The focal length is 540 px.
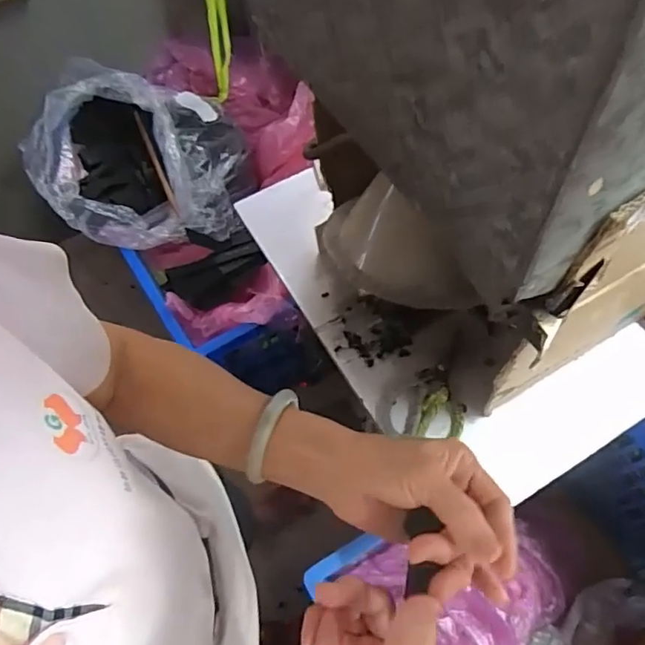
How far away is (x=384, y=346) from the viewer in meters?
0.768

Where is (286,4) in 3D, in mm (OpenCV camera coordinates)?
(-28, -247, 421)

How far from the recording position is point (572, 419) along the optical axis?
2.337 ft

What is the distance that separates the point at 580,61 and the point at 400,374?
1.845 feet

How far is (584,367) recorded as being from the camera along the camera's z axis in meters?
0.739

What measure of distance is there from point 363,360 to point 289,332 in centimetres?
41.1

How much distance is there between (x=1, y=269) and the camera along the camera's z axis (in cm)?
30.8

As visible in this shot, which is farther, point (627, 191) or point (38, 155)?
point (38, 155)

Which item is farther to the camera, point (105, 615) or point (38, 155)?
point (38, 155)

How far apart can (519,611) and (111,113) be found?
131.3cm

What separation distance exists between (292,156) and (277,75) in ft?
0.670

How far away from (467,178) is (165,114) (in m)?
0.999

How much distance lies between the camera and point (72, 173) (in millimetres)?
1188

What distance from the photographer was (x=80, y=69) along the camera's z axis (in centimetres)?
117.4

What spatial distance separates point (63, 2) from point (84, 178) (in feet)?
1.452

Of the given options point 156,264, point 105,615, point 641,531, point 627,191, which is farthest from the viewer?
point 156,264

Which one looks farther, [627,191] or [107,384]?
[107,384]

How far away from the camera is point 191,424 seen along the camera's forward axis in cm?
39.5

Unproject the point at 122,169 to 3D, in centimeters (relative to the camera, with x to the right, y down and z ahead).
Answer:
(-45.2, -34.4, 121.8)

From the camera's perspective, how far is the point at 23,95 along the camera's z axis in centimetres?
118.2

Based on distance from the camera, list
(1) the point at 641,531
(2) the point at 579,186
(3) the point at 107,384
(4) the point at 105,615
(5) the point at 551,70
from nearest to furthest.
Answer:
(5) the point at 551,70 < (4) the point at 105,615 < (2) the point at 579,186 < (3) the point at 107,384 < (1) the point at 641,531

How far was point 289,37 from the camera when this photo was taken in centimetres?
45.3

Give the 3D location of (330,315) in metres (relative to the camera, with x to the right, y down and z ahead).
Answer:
(0.012, -0.010, 0.797)
